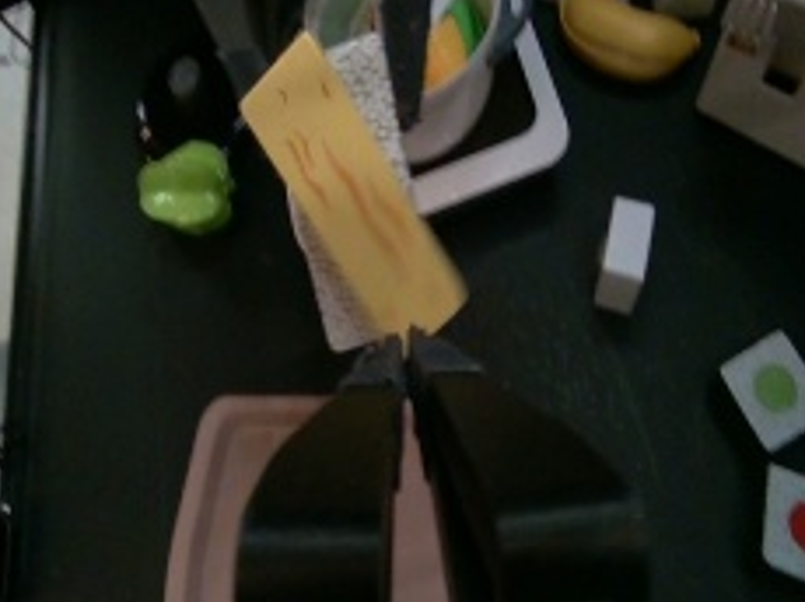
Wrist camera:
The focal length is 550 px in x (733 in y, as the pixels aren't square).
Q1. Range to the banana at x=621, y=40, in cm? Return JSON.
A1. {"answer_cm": 37.2}

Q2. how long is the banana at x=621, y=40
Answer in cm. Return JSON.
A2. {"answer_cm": 8.4}

